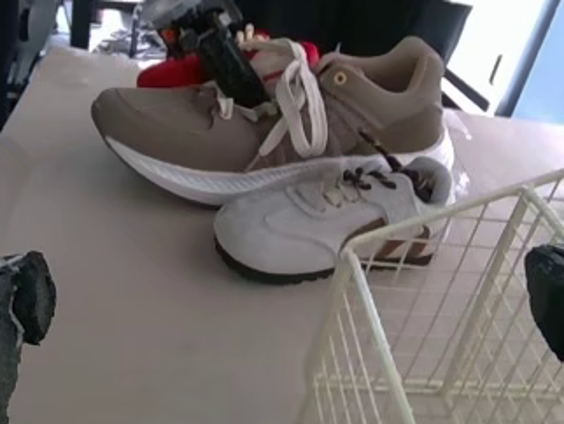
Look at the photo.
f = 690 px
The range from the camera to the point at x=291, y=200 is 41.8 cm.
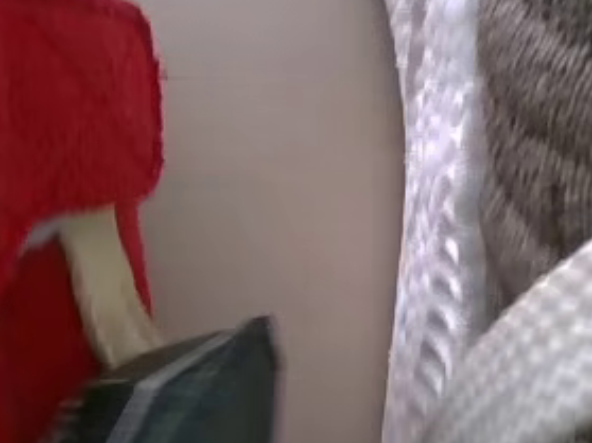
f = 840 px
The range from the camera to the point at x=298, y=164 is 12.5 cm.
